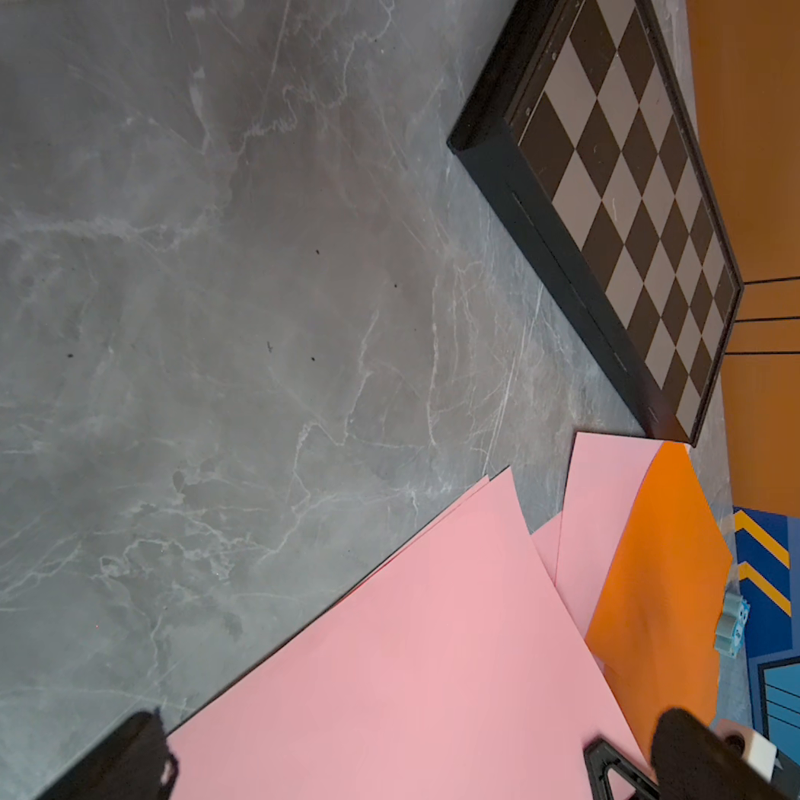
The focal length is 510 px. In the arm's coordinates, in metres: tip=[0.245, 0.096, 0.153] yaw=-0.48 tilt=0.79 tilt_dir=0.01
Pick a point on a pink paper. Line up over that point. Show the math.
Pink paper: at (609, 458)
Spot straight below the gripper: (173, 551)
Offset right in the picture: about 0.330 m
Offset up in the picture: about 0.003 m
Picture right, in the arm's axes = (cos(yaw), sin(yaw)) = (cos(-0.48), sin(-0.48)) = (0.887, -0.462)
Picture up, in the arm's axes = (-sin(yaw), cos(yaw)) = (0.462, 0.887)
Move = offset right * picture right + offset up * picture up = 0.330 * (0.887, -0.462) + 0.003 * (0.462, 0.887) = (0.294, -0.150) m
New position = tip + move = (0.245, 0.096) + (0.294, -0.150) = (0.539, -0.054) m
Distance to move = sqrt(0.294^2 + (-0.150)^2) = 0.330 m
Already lined up (within 0.02 m)? 0.330 >= 0.02, so no
